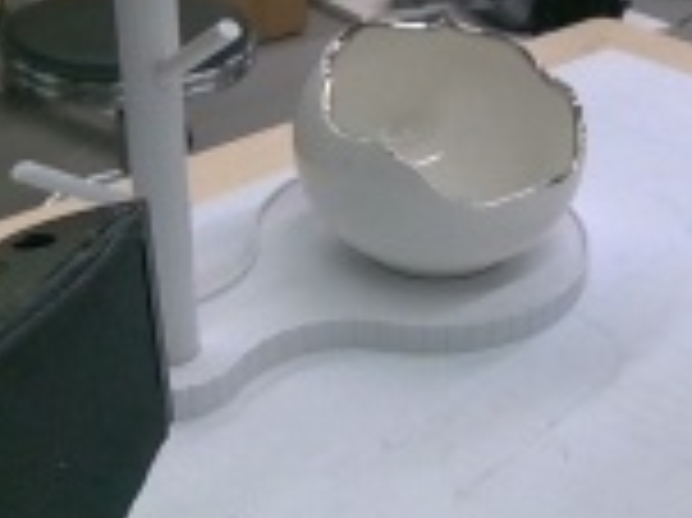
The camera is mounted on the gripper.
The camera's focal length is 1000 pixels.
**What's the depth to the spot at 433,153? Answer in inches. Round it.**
20 inches.

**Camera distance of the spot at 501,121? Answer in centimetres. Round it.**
49 centimetres.

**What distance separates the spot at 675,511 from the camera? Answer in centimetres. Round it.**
36 centimetres.

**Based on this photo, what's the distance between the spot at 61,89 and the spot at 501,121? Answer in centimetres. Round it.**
87 centimetres.

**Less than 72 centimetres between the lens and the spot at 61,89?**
No.

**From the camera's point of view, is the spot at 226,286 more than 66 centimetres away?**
No.

